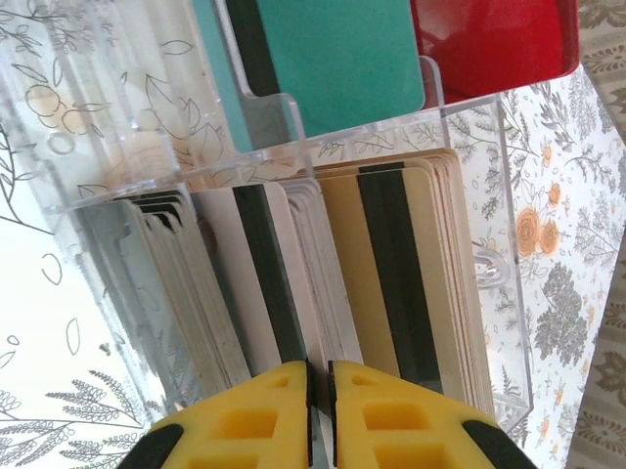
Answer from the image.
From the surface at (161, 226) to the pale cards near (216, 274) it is 2.0 cm.
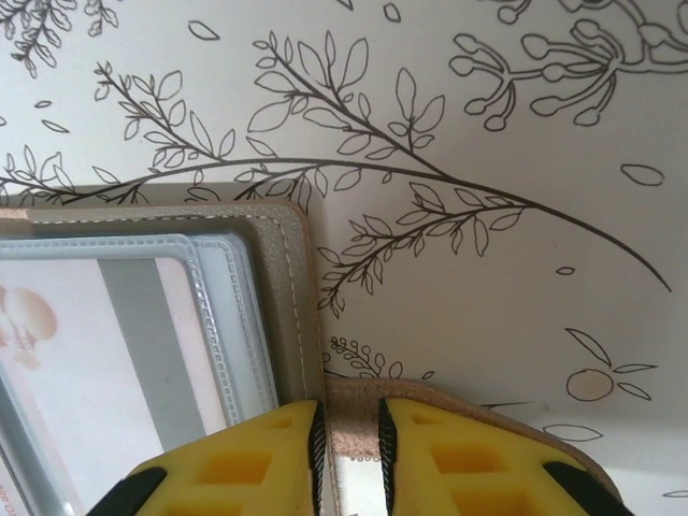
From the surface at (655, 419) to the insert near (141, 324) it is 10.8 cm.
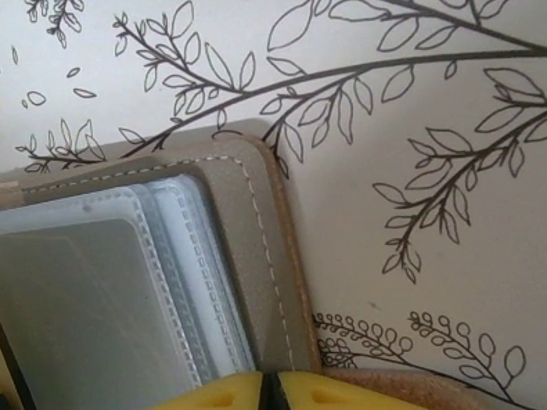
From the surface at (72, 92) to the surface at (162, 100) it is 2.2 cm.
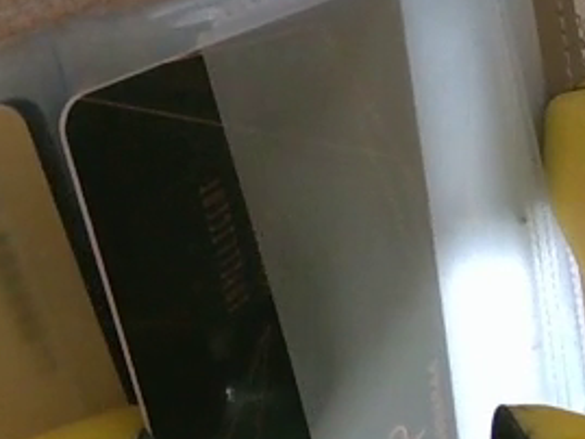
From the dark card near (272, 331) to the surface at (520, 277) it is 5.0 cm.
